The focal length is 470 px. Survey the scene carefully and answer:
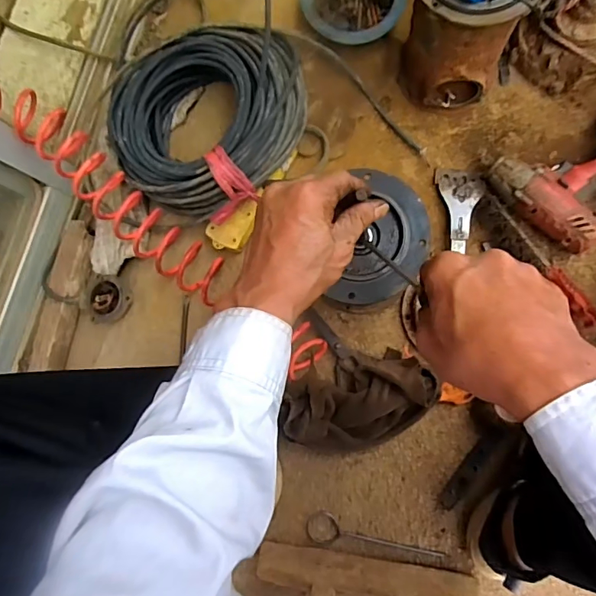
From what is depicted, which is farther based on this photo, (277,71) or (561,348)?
(277,71)

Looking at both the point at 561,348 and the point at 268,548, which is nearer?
the point at 561,348

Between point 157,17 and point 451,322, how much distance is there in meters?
0.800

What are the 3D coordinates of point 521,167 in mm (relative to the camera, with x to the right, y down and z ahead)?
(293, -171, 622)

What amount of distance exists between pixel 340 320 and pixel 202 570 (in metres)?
0.463

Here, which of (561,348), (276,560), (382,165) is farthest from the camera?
(382,165)

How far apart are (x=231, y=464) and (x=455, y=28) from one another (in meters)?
0.527

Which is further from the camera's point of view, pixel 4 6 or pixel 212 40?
pixel 4 6

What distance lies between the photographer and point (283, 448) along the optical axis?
664 mm

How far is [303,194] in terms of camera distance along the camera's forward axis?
1.075 ft

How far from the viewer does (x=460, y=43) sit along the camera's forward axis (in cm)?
56.4

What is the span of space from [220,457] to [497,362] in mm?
169

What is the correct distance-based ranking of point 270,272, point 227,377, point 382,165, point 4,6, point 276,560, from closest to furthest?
1. point 227,377
2. point 270,272
3. point 276,560
4. point 382,165
5. point 4,6

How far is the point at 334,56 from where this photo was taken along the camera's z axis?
2.267ft

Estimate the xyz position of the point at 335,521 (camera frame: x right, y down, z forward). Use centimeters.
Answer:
(5.2, 30.6, 65.0)

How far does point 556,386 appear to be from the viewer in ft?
0.742

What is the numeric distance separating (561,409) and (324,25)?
0.667 meters

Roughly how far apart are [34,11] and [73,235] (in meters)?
0.432

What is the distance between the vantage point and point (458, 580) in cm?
61.3

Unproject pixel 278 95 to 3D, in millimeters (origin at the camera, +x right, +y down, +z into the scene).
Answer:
(-26, -274, 643)

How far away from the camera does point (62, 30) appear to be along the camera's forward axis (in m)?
0.831

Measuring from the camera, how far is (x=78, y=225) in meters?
0.748

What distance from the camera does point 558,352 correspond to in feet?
0.786
